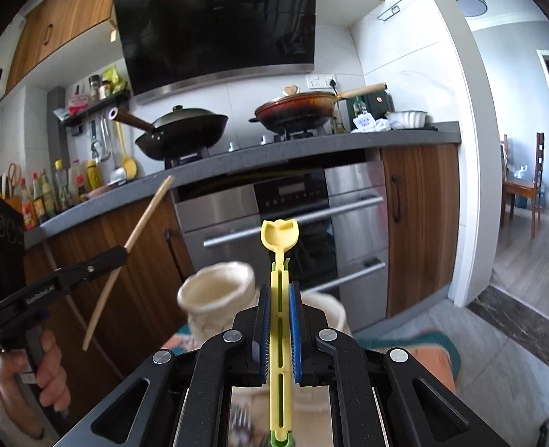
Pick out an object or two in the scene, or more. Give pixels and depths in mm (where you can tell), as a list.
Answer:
- black wok (183, 132): 663 mm
- grey kitchen counter (318, 148): 547 mm
- red pan (296, 113): 728 mm
- chopstick (141, 223)
- cream holder (217, 287): 250 mm
- steel oven (318, 242): 639 mm

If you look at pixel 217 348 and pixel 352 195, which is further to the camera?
pixel 352 195

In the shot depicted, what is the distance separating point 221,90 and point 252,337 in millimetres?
1174

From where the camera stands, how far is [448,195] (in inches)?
28.58

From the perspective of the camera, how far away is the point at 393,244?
70.5 cm

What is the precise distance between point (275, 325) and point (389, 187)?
66.9 cm

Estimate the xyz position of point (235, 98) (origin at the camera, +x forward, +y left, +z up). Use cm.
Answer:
(101.0, 19.5, 61.6)

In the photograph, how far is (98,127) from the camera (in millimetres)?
822

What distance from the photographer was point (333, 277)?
0.680 metres

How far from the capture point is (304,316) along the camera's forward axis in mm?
90

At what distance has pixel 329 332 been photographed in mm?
77

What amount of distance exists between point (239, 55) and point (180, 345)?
44.31 inches

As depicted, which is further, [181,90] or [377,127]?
[181,90]

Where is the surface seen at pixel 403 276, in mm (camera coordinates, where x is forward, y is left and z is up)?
(757, -488, -196)

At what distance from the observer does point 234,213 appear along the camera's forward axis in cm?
56.7

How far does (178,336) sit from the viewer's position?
0.359m

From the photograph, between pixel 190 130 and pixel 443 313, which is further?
pixel 443 313

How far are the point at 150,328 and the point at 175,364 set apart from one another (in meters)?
0.681
